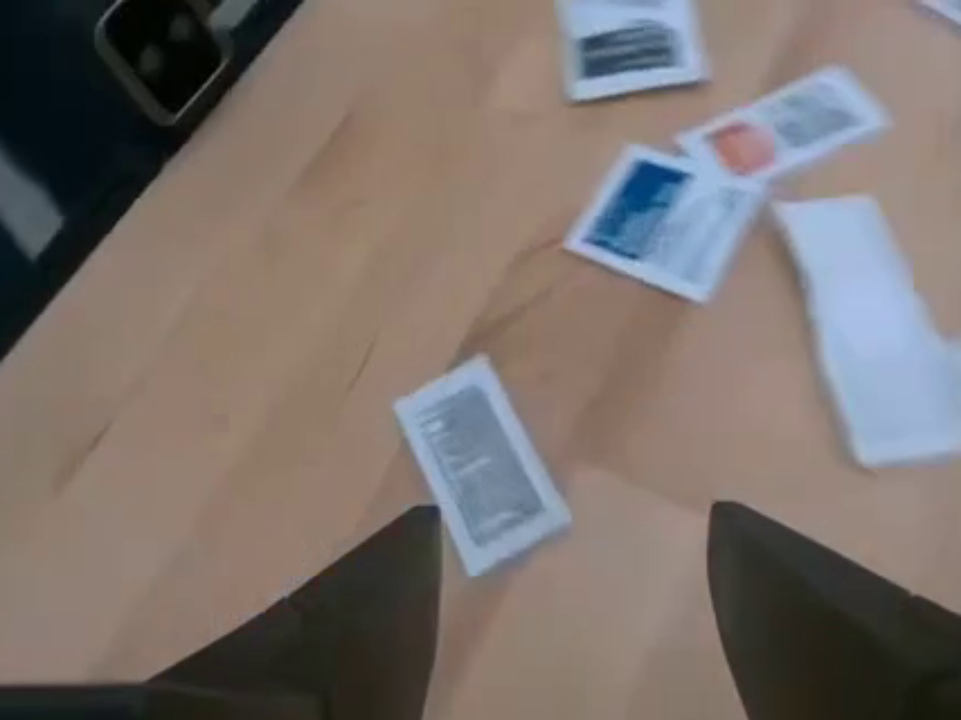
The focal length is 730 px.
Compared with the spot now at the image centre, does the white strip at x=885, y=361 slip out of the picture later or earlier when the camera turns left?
earlier
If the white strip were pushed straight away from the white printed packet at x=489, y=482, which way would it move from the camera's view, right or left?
right
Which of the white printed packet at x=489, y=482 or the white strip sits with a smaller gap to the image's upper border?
the white strip
